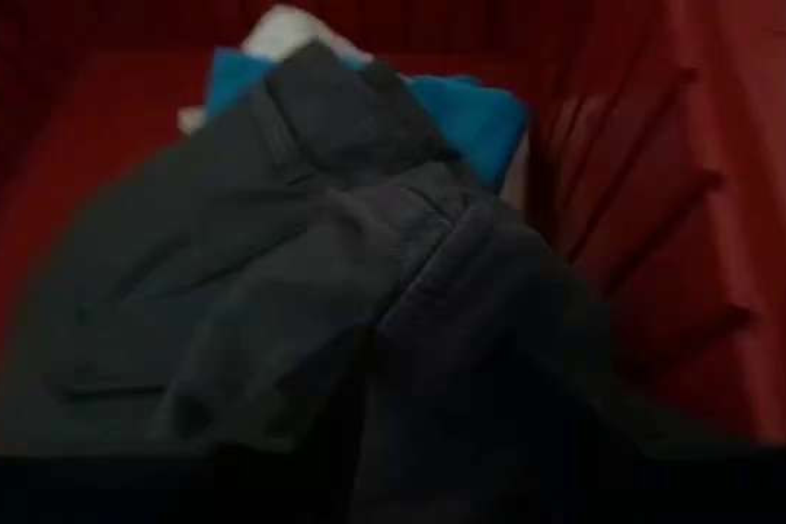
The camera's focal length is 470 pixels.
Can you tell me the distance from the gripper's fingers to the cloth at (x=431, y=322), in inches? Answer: 0.3 inches
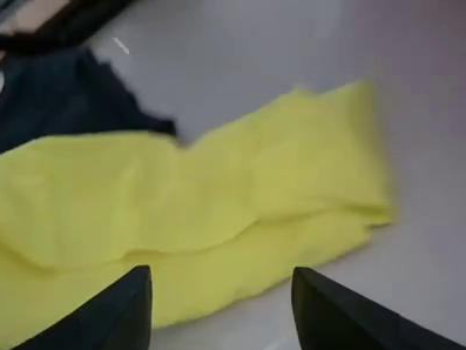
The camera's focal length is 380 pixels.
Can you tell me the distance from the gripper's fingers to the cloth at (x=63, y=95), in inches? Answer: 13.2 inches
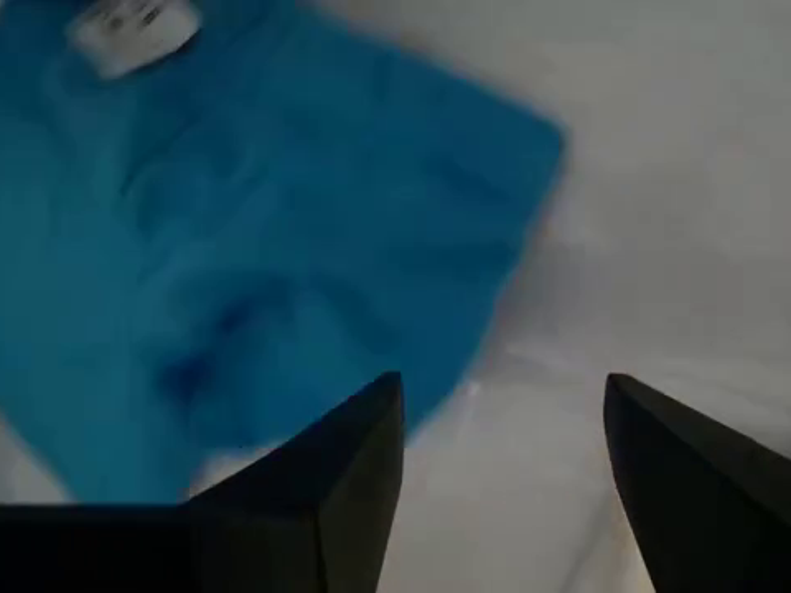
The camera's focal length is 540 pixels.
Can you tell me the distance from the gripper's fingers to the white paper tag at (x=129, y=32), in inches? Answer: 7.9 inches
